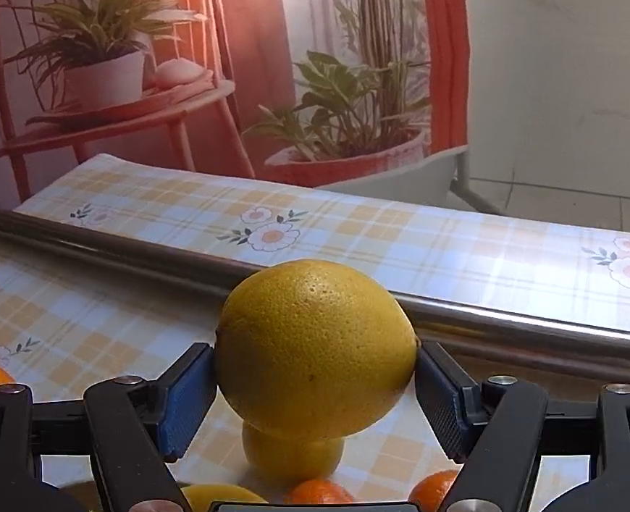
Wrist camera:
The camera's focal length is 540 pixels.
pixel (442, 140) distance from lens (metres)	1.131
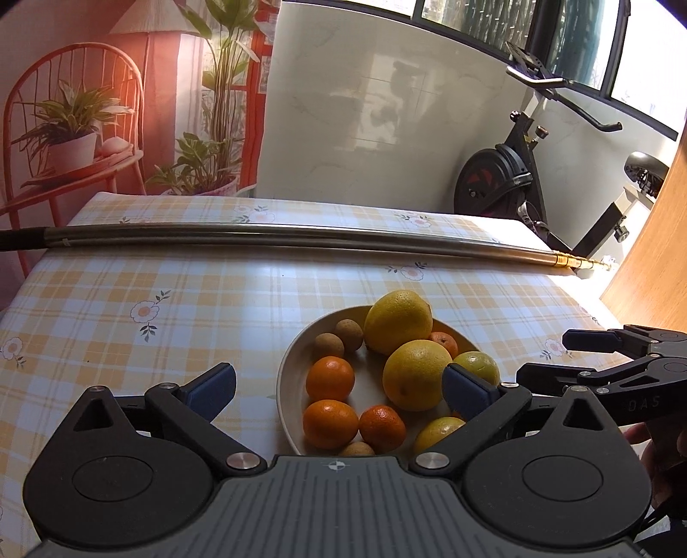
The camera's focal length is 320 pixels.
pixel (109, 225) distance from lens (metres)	0.335
